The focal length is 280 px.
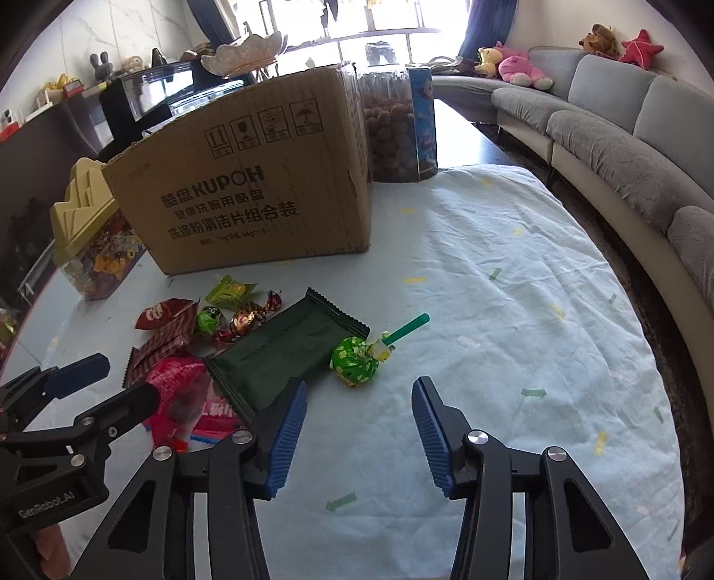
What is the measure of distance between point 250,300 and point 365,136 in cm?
19.9

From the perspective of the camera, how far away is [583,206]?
90.2cm

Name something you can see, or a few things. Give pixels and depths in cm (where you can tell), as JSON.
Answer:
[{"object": "dark green packet", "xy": [281, 349], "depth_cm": 15.3}, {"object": "grey sofa", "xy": [620, 145]}, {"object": "green lollipop", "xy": [355, 357], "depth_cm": 14.0}]

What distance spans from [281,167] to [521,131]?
58.80 inches

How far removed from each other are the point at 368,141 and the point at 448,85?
5.256 feet

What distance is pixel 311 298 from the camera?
0.18 meters

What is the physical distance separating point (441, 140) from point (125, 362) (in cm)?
55.6

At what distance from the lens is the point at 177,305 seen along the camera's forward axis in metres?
0.21

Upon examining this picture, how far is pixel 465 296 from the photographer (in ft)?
0.60

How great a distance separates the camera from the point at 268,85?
13.0 centimetres

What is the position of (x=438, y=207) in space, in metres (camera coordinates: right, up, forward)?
(0.081, 0.083, 0.264)

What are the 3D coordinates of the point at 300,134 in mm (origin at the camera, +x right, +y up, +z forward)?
(-36, 99, 156)

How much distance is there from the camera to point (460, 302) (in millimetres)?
180

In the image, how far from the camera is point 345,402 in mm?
145

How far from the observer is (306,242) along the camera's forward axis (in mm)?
226

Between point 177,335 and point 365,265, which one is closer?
point 177,335

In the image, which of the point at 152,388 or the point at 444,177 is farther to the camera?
the point at 444,177

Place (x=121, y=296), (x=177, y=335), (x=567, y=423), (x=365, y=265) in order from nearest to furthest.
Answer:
(x=567, y=423)
(x=177, y=335)
(x=365, y=265)
(x=121, y=296)
